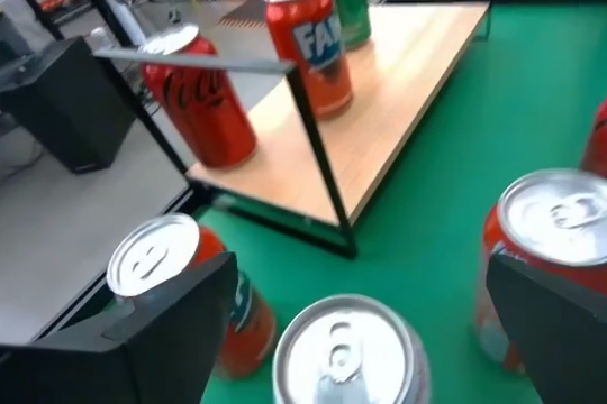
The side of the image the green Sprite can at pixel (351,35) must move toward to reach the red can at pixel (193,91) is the left.
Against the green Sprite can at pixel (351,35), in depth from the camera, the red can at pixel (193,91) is closer.
